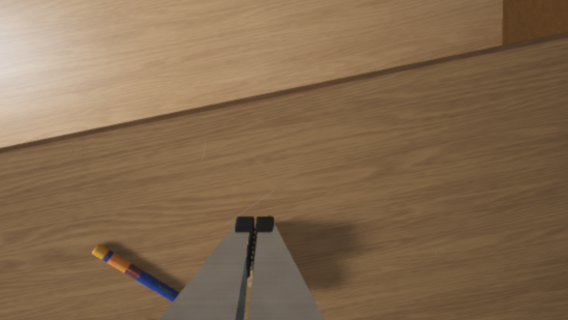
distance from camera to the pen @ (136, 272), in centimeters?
approximately 29.3 cm
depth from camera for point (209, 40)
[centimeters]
approximately 83.0 cm
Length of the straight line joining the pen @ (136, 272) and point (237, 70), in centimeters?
approximately 65.0 cm
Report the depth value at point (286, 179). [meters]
approximately 0.276 m
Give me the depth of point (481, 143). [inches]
approximately 10.7 in
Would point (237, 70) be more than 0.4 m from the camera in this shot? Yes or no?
yes
